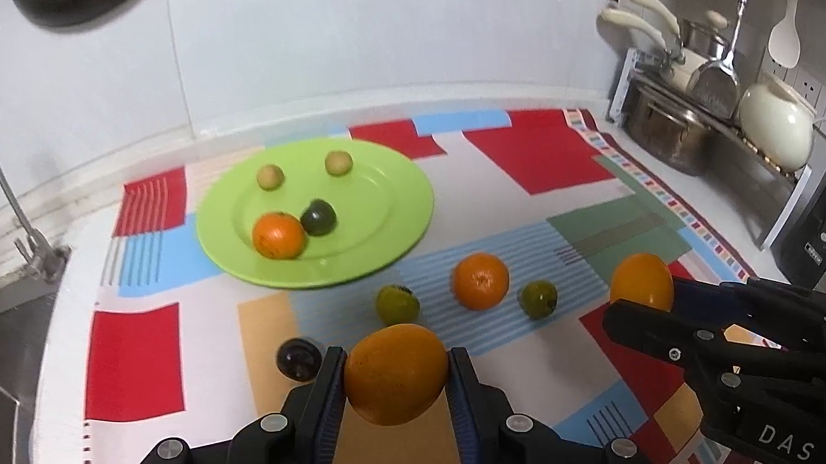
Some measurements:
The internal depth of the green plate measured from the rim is 1.5 cm.
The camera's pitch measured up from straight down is 49 degrees.
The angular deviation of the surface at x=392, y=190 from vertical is 71 degrees.
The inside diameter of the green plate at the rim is 19.3 cm.
